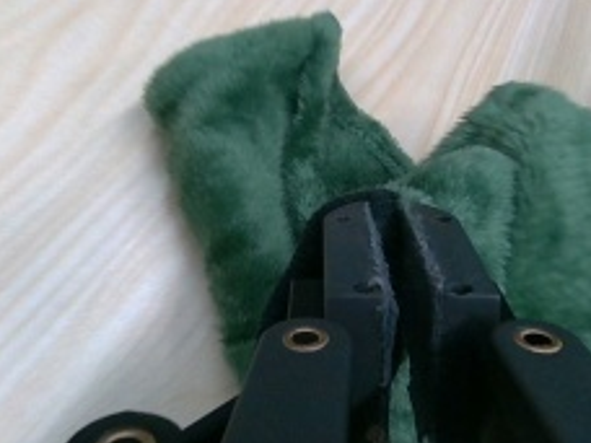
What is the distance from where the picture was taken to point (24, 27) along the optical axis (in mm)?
226

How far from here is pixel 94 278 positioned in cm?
17.5

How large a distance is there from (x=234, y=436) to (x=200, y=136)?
142 mm

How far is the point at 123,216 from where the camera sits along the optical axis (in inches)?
7.42

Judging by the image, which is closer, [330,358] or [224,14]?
[330,358]

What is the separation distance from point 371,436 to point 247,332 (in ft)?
0.306

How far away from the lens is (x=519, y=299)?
13.2 centimetres

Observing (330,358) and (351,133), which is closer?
(330,358)

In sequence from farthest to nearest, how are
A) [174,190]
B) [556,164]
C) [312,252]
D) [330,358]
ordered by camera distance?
[174,190] → [556,164] → [312,252] → [330,358]

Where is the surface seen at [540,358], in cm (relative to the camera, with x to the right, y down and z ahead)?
(3.0, 1.7, 6.6)

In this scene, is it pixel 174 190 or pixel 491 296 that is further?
pixel 174 190

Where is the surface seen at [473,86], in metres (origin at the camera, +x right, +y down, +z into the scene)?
(0.084, -0.064, 0.260)

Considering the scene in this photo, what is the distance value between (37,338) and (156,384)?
36 mm

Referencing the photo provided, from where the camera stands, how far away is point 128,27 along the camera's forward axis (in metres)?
0.236

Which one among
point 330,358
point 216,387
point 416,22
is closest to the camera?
point 330,358

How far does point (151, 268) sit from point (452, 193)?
0.098m

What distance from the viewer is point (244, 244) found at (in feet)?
0.565

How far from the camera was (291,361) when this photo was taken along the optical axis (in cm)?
6.8

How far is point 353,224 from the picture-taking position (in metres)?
0.101

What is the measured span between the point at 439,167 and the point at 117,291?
0.336 ft

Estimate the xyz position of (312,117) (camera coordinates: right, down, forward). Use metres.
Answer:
(0.006, -0.036, 0.198)

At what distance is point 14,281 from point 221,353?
64 millimetres

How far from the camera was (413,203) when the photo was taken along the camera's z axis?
0.381ft
